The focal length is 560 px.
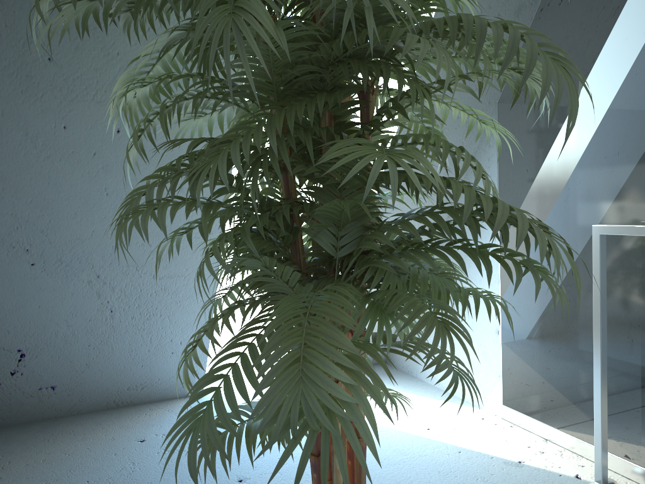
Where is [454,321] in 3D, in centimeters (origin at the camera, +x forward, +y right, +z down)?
(83, 20, 12)

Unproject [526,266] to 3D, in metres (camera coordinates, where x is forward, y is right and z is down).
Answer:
(0.89, 0.33, 0.04)

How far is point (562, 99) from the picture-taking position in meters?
2.04

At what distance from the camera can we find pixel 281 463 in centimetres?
68

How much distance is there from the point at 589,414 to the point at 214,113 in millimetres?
1681

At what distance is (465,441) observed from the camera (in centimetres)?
223

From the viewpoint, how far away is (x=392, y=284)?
38.5 inches

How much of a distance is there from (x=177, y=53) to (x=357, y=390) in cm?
92

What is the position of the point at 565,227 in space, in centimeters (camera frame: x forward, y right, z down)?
(207, 90, -5)

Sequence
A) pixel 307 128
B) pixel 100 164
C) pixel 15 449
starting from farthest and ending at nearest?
pixel 15 449 → pixel 100 164 → pixel 307 128

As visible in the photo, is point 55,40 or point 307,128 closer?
point 307,128

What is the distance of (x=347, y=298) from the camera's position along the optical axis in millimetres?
984

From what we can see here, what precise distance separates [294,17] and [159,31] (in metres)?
0.71

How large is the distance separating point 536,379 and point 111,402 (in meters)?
1.97

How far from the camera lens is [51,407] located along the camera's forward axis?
8.54 feet

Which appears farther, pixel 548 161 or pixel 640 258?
pixel 548 161

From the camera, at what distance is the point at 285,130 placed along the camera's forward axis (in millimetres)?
1111

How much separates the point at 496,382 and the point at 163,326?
4.94 ft

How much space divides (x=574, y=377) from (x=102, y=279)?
1.85m

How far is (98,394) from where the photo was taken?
266 cm

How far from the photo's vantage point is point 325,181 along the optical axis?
1.06 metres

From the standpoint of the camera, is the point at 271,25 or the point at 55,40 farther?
the point at 55,40

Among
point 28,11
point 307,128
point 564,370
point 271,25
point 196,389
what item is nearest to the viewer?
point 271,25
